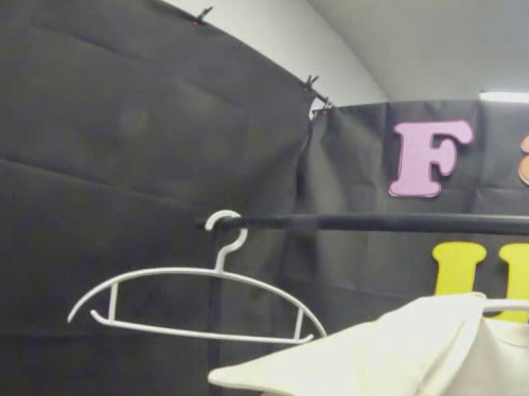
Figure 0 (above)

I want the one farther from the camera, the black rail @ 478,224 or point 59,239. point 59,239
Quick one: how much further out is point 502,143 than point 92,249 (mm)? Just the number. 209
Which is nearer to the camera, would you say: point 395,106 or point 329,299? point 329,299
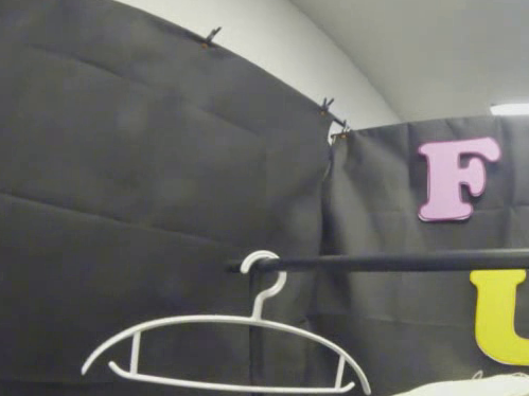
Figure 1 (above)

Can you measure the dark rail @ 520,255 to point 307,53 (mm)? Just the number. 1756
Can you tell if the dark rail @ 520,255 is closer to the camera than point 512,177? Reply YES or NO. YES.
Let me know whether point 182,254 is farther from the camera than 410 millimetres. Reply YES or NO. YES.
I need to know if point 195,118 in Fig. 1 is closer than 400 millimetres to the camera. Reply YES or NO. NO.
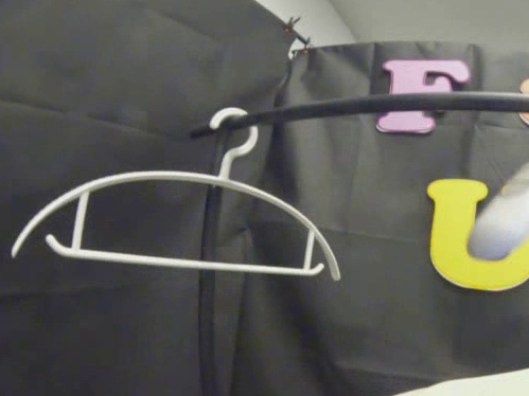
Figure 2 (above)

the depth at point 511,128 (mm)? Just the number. 749
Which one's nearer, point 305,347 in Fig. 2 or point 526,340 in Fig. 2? point 526,340 in Fig. 2
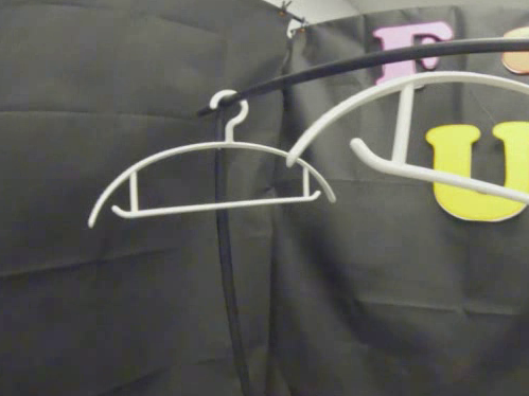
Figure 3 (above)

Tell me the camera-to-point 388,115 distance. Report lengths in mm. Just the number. 988
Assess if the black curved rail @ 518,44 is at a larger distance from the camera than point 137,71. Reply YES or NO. NO.
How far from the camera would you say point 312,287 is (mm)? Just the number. 957
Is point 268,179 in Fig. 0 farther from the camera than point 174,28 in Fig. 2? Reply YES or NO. YES.
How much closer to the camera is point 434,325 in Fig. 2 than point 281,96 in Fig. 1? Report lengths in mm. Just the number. 594
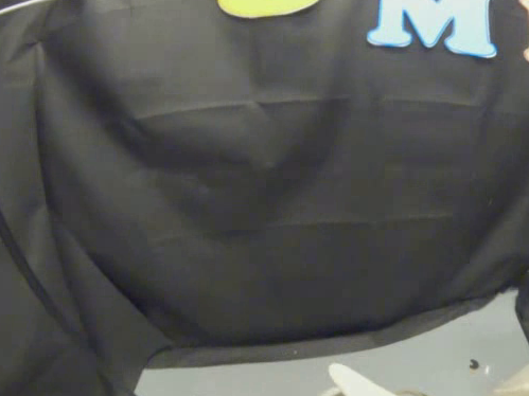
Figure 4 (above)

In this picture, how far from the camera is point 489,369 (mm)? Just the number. 811
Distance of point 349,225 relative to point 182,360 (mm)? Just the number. 788
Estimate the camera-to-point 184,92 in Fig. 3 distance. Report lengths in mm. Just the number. 956
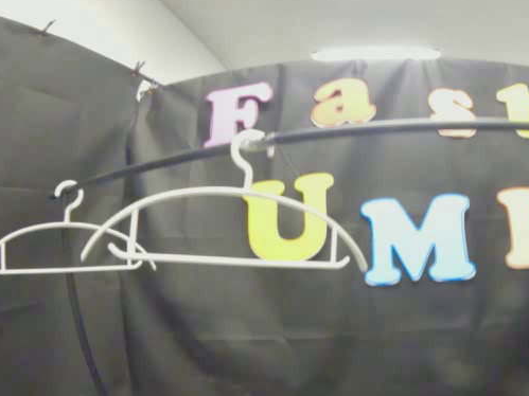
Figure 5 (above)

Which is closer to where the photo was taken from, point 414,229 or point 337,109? point 414,229
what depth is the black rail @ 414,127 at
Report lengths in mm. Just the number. 406
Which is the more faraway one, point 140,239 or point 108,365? point 140,239
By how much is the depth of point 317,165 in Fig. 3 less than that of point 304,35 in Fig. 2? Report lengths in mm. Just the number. 291
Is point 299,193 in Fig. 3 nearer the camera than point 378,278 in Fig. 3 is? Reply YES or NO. NO.
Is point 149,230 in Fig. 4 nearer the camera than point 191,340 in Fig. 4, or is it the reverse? point 149,230 in Fig. 4
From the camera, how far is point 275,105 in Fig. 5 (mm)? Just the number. 1306
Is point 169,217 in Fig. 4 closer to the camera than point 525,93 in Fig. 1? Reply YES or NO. YES.
